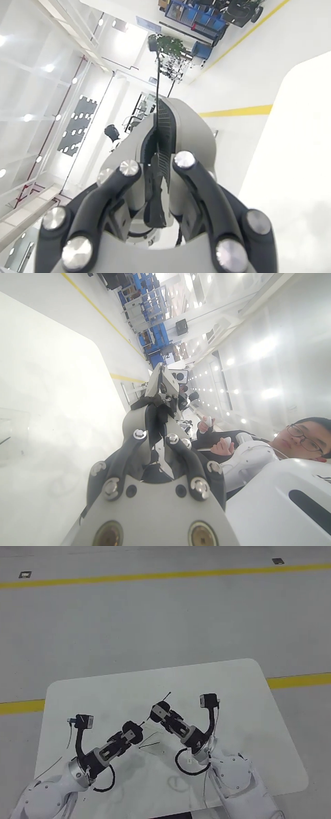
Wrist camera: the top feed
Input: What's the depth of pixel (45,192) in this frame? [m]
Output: roughly 7.298 m
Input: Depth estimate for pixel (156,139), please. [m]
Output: roughly 0.120 m
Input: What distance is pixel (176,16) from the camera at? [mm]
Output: roughly 4474 mm
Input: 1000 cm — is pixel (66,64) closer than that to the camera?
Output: yes
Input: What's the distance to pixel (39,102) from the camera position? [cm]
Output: roughly 589.4 cm
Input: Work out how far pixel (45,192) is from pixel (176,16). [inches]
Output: roughly 283.1 in
